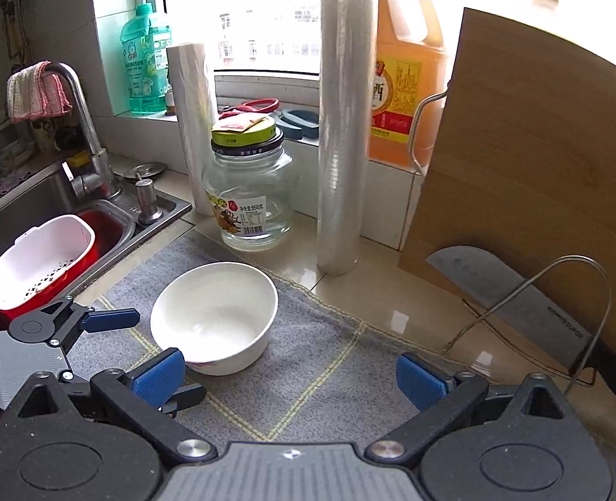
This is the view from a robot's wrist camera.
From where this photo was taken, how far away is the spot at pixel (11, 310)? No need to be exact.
Estimated at 30 cm.
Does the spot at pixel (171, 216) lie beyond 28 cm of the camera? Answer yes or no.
Yes.
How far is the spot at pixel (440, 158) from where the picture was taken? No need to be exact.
About 25 cm.
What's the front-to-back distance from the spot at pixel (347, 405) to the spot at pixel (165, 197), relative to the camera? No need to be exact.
Around 24 cm deeper.
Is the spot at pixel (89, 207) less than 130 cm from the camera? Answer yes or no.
Yes.
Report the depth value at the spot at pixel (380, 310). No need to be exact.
It's about 33 cm away.
